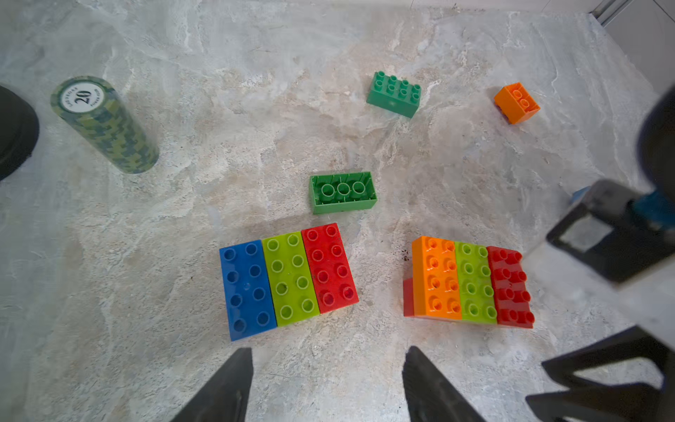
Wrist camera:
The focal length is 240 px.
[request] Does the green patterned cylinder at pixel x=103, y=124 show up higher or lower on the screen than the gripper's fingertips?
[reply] Higher
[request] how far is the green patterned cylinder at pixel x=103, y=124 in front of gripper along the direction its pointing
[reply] 12.3 centimetres
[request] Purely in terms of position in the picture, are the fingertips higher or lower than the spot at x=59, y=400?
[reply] Higher
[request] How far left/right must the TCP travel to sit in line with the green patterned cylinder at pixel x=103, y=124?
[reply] Left by 16.5 centimetres
